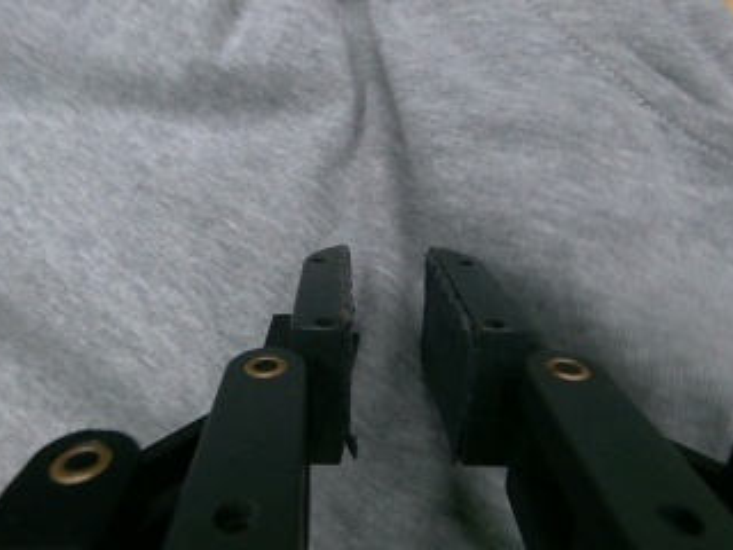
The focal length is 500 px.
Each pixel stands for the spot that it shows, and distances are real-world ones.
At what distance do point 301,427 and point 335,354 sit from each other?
1.9 centimetres

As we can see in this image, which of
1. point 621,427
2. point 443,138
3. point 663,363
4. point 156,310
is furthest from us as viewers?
point 443,138

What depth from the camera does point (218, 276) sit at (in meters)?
0.133

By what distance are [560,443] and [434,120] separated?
121mm

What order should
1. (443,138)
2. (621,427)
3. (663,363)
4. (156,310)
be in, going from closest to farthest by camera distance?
(621,427)
(663,363)
(156,310)
(443,138)

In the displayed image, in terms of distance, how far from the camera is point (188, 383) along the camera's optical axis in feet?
0.374

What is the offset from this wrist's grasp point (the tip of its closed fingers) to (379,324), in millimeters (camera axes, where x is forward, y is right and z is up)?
(7, -2, -5)

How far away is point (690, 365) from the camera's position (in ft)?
0.331

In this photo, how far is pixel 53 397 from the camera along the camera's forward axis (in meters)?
0.111

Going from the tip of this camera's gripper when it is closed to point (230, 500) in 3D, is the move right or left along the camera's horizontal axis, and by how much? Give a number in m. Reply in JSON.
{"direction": "left", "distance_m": 0.018}

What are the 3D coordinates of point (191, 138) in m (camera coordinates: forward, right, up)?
(0.162, -0.058, 0.045)

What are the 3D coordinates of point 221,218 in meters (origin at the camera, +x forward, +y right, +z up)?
(0.144, -0.043, 0.016)

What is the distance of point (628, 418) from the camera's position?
0.064 meters

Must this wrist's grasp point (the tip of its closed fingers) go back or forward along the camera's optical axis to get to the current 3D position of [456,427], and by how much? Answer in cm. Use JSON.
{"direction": "back", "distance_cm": 2.9}

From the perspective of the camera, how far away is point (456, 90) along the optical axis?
166 millimetres

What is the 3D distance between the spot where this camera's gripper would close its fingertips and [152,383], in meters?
0.057

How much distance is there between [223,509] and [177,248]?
0.335 ft

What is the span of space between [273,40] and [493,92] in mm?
77

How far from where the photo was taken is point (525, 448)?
7.4 centimetres

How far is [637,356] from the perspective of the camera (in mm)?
104

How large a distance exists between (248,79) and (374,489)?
13.5 centimetres

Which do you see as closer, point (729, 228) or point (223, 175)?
point (729, 228)

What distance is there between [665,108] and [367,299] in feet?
0.369

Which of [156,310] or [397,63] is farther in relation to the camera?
[397,63]

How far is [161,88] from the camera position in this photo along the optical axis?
0.547ft

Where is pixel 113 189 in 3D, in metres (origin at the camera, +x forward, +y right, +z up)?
(0.154, -0.080, 0.027)

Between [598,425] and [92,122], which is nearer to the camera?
[598,425]
